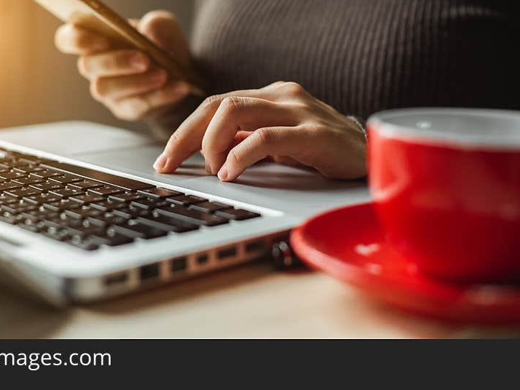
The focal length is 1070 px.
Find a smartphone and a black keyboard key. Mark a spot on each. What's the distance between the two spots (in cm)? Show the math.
Smartphone: at (99, 20), depth: about 63.9 cm
Black keyboard key: at (100, 176), depth: about 53.1 cm
Gap in the image plane: about 9.2 cm
Depth gap = 63.9 - 53.1 = 10.8 cm
Total distance = sqrt(gap in the image plane^2 + depth gap^2) = sqrt(9.2^2 + 10.8^2) = 14.2 cm
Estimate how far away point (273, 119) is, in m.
0.540
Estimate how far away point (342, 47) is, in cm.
73.0
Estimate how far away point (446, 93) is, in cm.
70.1
